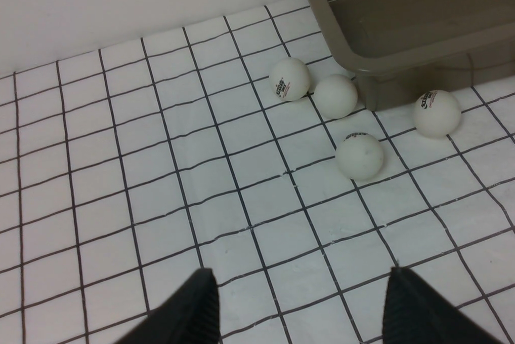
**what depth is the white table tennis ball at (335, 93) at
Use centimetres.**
It's about 40.8 centimetres away.

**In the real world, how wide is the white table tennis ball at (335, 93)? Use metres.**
It's about 0.040 metres across.

